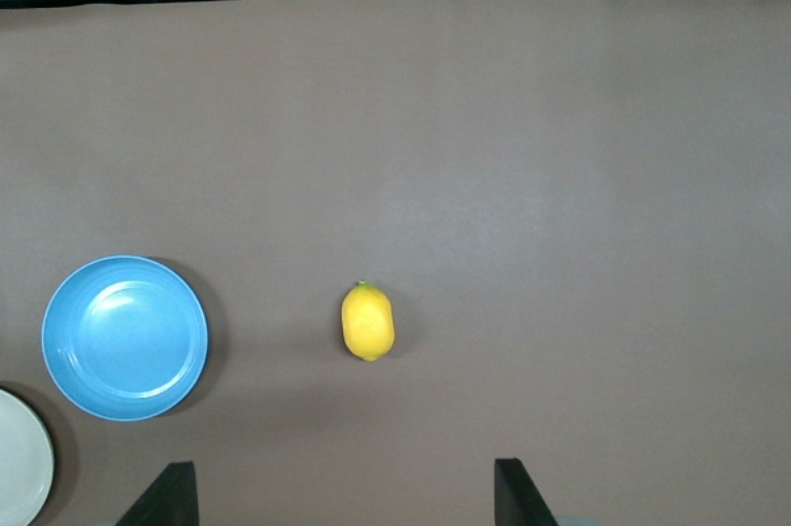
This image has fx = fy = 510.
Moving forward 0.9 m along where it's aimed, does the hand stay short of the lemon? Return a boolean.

false

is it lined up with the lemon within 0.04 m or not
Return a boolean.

true

